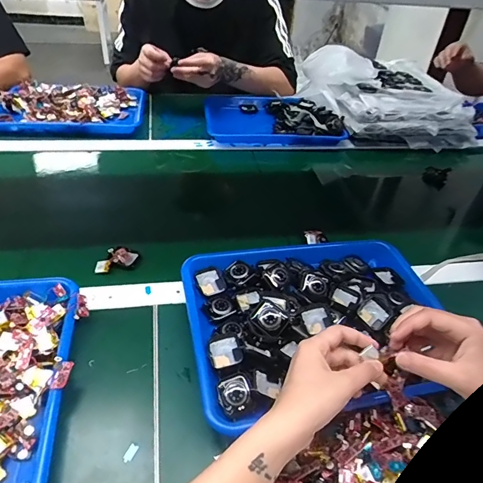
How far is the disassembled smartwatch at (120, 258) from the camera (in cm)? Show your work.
Opposite edges: (96, 263), (140, 255)
True size ≈ 6.5 cm
Size in pixels = √((140 - 96)² + (263 - 255)²) = 45 px
Focal length ≈ 400 px
Distance from the camera = focal length × true size / size in pixels = 400 × 6.5 / 45 = 57.8 cm
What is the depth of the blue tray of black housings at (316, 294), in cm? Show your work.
Opposite edges: (203, 412), (419, 277)
True size ≈ 31.8 cm
Size in pixels = √((419 - 203)² + (412 - 277)²) = 255 px
Distance from the camera = focal length × true size / size in pixels = 400 × 31.8 / 255 = 49.9 cm
